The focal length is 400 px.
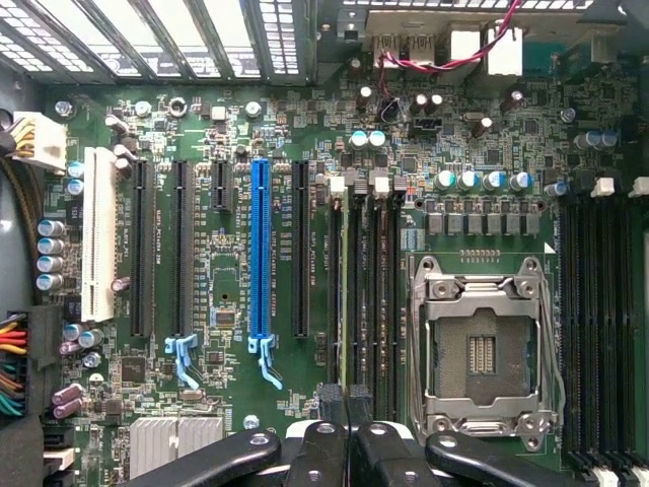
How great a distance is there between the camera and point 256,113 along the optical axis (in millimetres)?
211

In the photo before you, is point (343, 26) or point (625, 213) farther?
point (625, 213)

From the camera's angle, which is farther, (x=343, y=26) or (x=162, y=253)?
(x=162, y=253)

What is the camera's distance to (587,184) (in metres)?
0.198

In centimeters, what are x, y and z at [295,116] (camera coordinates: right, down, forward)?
(-1.5, -7.1, 21.3)

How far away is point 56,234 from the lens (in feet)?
0.668

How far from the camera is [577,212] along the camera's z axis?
212 mm

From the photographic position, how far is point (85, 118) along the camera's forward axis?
0.688ft

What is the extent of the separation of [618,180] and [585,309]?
69mm

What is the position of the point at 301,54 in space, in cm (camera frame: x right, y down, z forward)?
(-1.0, -8.9, 18.2)

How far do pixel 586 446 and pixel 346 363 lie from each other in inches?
5.26

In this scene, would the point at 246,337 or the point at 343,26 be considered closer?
the point at 343,26

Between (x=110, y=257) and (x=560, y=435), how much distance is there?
25.4 cm

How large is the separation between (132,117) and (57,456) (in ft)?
0.581

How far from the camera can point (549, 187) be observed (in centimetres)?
21.4

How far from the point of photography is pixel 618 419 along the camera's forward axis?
21.0 cm

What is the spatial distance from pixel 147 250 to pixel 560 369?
0.226 meters

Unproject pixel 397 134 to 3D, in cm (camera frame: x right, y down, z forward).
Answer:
(3.9, -6.1, 21.4)

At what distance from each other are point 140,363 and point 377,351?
12.4cm

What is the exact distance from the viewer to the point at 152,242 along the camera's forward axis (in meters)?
0.207

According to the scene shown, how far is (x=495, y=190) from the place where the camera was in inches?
8.42
